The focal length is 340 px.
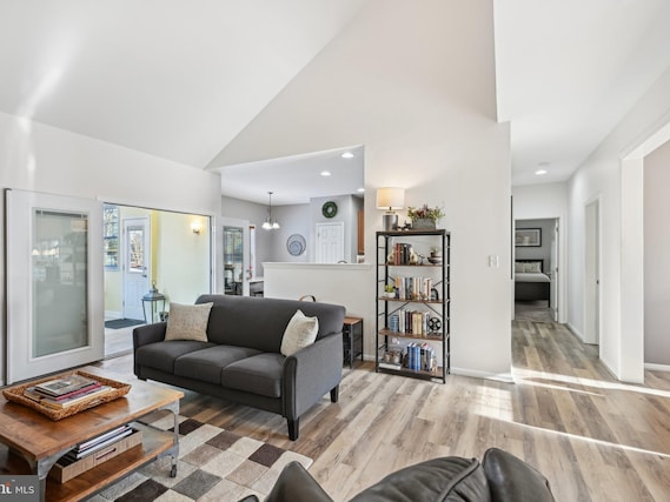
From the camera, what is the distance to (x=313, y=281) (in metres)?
4.48

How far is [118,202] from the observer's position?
13.8ft

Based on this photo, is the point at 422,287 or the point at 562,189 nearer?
the point at 422,287

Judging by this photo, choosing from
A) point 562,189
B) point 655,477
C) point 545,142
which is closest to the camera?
point 655,477

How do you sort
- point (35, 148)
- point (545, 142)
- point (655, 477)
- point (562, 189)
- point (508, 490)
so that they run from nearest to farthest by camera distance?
point (508, 490) → point (655, 477) → point (35, 148) → point (545, 142) → point (562, 189)

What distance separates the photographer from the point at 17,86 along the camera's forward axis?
307cm

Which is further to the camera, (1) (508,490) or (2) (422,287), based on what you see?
(2) (422,287)

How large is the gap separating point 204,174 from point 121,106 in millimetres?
1674

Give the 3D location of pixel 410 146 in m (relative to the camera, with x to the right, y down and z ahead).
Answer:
(0.85, -1.19, 3.91)

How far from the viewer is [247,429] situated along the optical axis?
2499 mm

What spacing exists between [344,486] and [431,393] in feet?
5.04

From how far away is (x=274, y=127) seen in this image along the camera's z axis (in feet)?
15.2

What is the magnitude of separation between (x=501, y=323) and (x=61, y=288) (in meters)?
4.66

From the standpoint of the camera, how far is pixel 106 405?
1.91 meters

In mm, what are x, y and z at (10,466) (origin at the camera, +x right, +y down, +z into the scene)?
(-1619, 1073, 1711)

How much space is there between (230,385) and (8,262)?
102 inches

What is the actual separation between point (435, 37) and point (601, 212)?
280 cm

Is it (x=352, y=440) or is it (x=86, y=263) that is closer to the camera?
(x=352, y=440)

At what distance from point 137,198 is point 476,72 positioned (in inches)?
166

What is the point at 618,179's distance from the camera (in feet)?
11.6

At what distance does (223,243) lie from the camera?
575 cm

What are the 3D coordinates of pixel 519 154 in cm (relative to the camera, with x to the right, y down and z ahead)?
(250, -131, 466)

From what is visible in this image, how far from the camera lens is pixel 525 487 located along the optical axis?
67 cm
